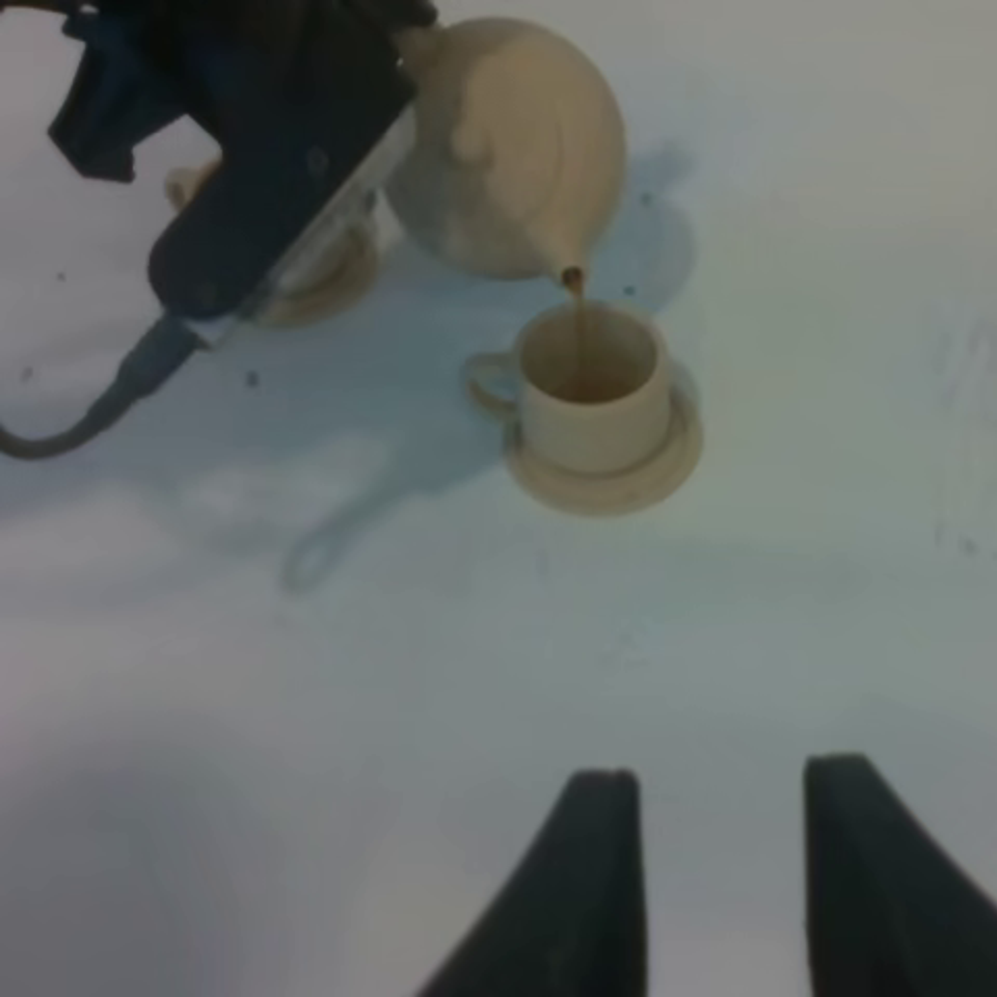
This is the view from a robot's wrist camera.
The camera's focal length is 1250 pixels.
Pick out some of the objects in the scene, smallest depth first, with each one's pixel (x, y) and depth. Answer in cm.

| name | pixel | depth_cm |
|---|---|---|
| beige saucer | [657, 478] | 47.0 |
| beige cup | [597, 401] | 47.6 |

